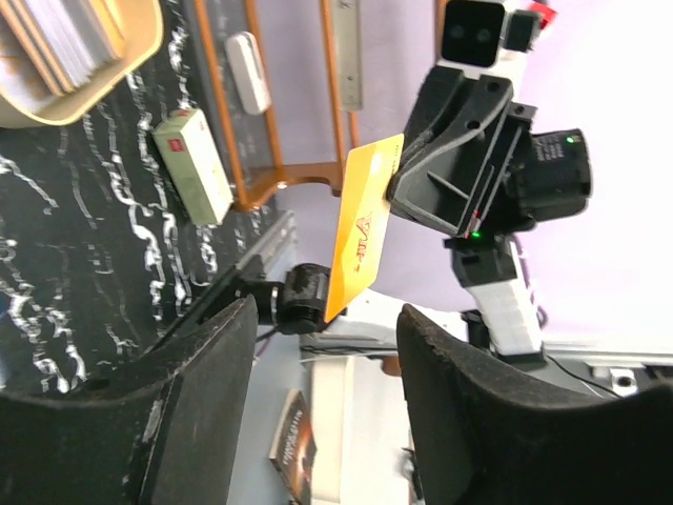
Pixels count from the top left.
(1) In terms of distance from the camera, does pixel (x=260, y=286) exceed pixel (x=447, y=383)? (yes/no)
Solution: yes
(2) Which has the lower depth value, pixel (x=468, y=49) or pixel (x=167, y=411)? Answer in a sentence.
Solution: Between pixel (x=468, y=49) and pixel (x=167, y=411), the one that comes first in depth is pixel (x=167, y=411).
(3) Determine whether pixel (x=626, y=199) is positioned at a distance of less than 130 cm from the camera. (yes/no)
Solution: yes
